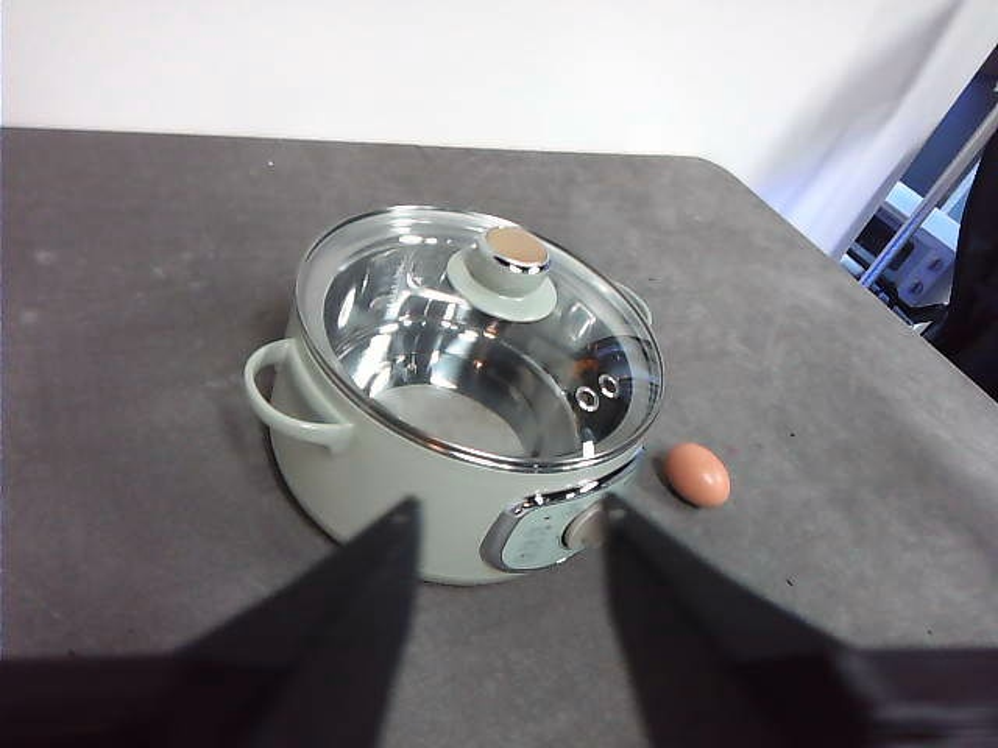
When the lid near 474,334 and the pot near 420,483 are compared by distance to the camera, the closer is the pot.
The real-world width of the pot near 420,483 is close to 21.3 centimeters.
The length of the lid near 474,334 is about 23.0 centimeters.
